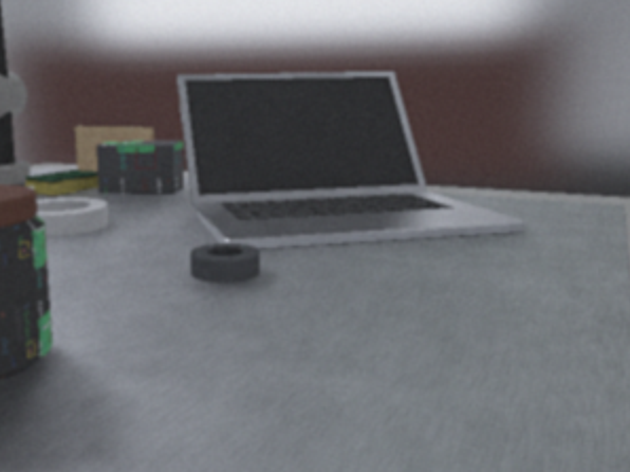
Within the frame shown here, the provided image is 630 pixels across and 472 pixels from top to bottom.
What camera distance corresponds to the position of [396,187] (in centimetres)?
92.3

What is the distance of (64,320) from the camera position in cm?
43.5

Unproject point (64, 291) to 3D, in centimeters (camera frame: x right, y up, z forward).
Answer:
(-20.1, -4.5, 49.8)

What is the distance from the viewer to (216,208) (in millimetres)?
790

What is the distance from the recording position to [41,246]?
354 mm

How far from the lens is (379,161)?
93.1 cm

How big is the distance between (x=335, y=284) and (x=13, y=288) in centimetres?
26.9

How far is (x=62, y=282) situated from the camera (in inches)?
20.46

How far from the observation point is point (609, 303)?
1.666 ft

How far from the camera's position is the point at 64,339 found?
402 millimetres

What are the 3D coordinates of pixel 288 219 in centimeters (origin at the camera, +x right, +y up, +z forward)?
(-3.2, 1.9, 73.1)

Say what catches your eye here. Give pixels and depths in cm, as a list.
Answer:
- laptop (313, 164): 90.0 cm
